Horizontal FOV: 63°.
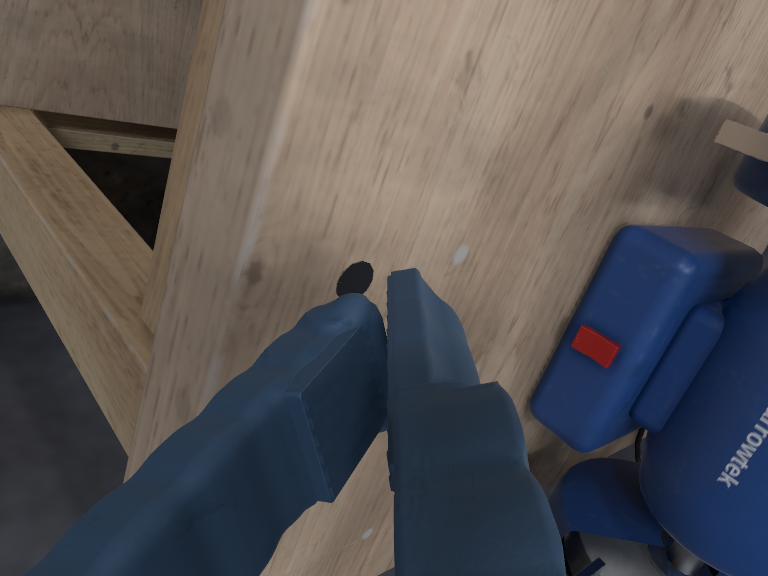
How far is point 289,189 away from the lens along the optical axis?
20.8 centimetres

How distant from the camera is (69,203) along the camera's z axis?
54.4 centimetres

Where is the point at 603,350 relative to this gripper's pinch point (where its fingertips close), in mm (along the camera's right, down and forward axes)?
(131, 27, 189)

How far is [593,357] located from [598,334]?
1.5cm

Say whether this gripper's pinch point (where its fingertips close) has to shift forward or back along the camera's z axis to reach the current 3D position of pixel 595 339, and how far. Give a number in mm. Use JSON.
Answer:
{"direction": "forward", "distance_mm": 193}

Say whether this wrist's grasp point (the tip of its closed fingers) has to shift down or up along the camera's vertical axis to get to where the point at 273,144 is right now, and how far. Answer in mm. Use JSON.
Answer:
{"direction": "up", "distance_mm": 57}

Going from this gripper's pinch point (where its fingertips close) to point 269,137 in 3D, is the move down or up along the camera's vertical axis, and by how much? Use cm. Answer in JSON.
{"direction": "up", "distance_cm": 5.9}

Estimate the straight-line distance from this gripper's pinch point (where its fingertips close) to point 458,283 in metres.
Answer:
0.116

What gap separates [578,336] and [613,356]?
0.024 meters

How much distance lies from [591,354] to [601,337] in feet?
0.042

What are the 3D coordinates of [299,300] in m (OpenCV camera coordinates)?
(-0.032, 0.005, 0.239)

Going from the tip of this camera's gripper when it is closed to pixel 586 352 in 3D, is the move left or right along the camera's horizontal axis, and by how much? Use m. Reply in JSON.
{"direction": "right", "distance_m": 0.123}

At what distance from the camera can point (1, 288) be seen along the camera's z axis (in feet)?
3.481

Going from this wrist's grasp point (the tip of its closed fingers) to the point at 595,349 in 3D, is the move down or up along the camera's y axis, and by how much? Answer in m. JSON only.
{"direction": "down", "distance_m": 0.026}

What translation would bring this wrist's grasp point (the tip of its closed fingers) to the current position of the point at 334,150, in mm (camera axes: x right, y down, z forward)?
(-20, -58, 19)

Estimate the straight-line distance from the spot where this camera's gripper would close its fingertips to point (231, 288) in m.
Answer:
0.063

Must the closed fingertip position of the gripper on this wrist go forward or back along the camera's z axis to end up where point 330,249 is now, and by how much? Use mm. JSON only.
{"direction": "forward", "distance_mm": 42}

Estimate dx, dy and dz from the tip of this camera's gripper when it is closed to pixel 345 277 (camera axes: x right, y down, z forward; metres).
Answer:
(-0.019, -0.016, 0.055)

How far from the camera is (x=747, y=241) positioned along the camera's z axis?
587 millimetres

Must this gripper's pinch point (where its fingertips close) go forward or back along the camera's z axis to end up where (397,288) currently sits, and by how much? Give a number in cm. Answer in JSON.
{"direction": "back", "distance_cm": 2.1}
